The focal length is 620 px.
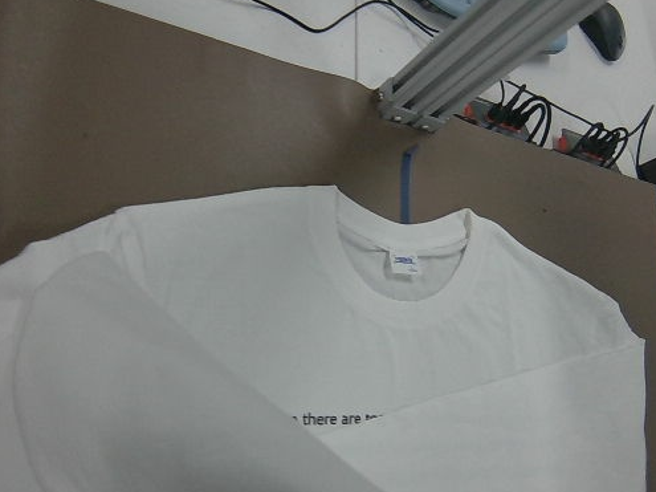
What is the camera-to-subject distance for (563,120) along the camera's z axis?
90.7 centimetres

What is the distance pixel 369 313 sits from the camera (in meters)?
0.52

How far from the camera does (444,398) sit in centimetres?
52.5

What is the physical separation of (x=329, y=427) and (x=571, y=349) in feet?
0.96

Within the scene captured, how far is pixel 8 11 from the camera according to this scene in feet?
1.49

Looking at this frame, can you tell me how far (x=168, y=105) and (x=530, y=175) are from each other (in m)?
0.39

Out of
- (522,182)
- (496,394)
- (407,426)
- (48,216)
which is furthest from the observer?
(522,182)

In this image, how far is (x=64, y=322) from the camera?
0.34 metres

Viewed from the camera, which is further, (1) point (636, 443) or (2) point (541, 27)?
(1) point (636, 443)

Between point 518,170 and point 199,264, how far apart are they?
376mm

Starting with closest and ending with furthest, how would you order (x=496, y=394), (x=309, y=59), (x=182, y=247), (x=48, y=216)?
(x=48, y=216)
(x=182, y=247)
(x=496, y=394)
(x=309, y=59)

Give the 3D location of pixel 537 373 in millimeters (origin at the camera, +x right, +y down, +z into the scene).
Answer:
(203, 123, 586)

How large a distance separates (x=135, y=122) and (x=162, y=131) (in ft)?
0.07

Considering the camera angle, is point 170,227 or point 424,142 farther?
point 424,142

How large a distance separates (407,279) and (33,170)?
30.5 centimetres

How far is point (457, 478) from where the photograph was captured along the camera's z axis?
504mm

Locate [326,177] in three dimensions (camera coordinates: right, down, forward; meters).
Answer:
(-0.001, -0.060, 0.540)

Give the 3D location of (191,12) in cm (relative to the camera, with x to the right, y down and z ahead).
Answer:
(-14.1, -24.2, 65.8)

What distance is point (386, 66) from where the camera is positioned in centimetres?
76.9

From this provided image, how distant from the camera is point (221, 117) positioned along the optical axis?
508 mm

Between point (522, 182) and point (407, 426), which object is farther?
point (522, 182)

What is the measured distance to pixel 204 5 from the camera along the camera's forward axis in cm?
66.9

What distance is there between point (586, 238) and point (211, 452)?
55.5 cm
